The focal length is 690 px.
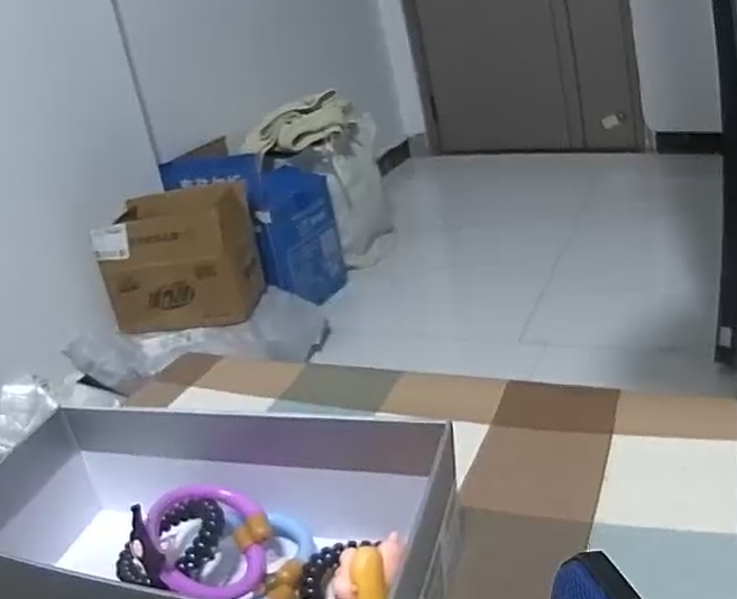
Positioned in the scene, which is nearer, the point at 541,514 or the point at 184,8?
the point at 541,514

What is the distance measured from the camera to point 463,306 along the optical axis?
1426 millimetres

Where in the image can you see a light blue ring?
(288, 532)

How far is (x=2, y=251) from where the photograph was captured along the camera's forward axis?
1079mm

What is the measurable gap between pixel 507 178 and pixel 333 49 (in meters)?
0.695

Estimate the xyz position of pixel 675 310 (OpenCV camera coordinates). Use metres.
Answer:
(0.607, 0.011, 1.270)

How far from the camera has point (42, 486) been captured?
0.275 m

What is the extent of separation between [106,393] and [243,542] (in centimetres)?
96.9

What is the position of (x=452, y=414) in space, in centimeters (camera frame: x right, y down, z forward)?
(4.4, 5.9, 35.5)

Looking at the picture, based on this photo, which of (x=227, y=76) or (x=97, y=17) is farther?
(x=227, y=76)

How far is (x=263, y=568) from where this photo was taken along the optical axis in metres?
0.247

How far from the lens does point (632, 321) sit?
125.8cm

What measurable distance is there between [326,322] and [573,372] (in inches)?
19.26

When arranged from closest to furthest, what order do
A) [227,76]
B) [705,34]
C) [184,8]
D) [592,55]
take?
[184,8] → [227,76] → [705,34] → [592,55]

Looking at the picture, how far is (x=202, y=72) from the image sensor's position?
1.562 metres

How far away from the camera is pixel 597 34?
7.296ft

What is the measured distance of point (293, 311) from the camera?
130.8 centimetres

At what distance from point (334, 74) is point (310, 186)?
0.849 metres
